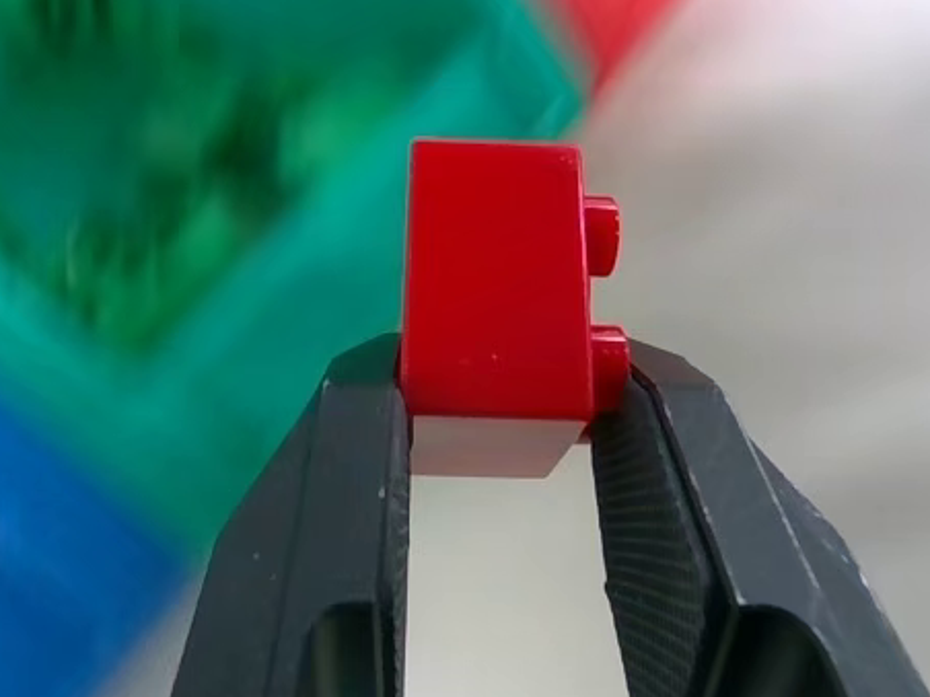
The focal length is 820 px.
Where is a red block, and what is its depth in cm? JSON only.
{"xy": [509, 241], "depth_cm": 8.7}
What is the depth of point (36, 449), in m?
0.119
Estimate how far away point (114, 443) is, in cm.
12.3
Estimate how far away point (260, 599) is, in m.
0.060
